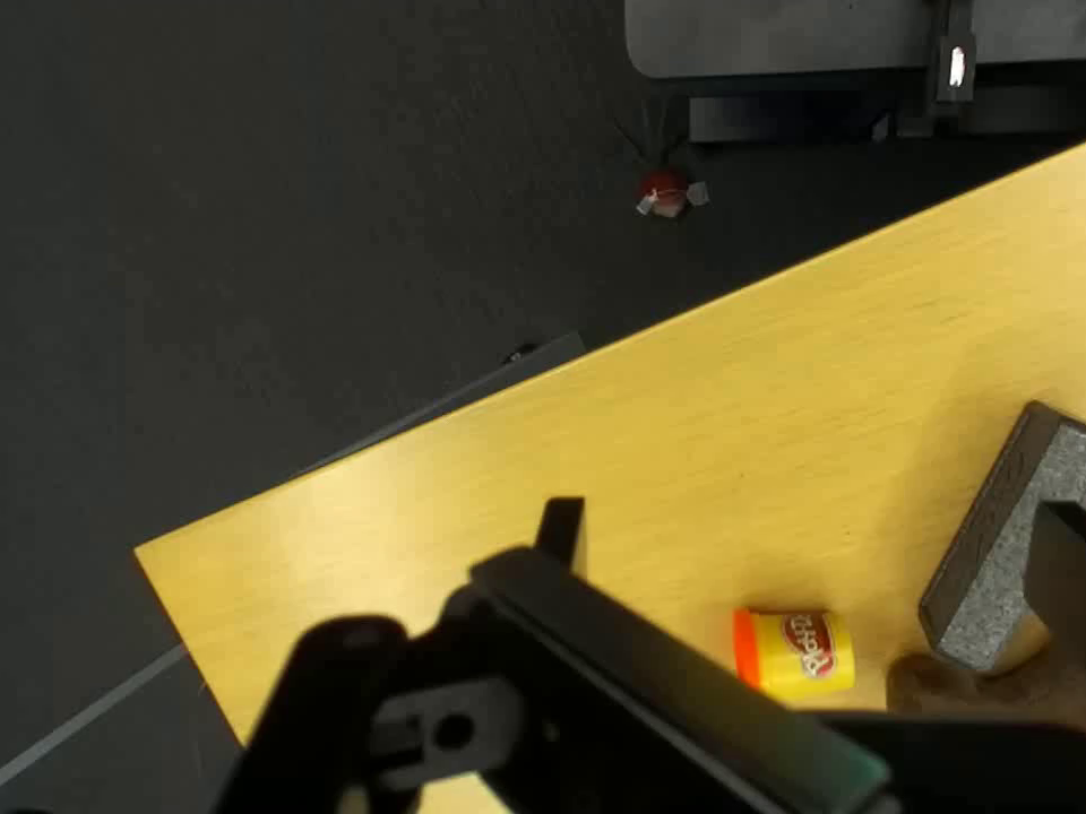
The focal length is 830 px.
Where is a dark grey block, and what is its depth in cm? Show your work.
Pixel: (1054, 459)
Opposite edges: (948, 657), (1076, 421)
Apparent size = √((1076 - 948)² + (657 - 421)²) = 268 px
Actual size ≈ 12.3 cm
Depth = focal length × actual size / apparent size = 830 × 12.3 / 268 = 38.1 cm
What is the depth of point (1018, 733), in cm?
9.2
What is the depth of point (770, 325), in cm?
42.2
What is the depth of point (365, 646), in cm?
9.9
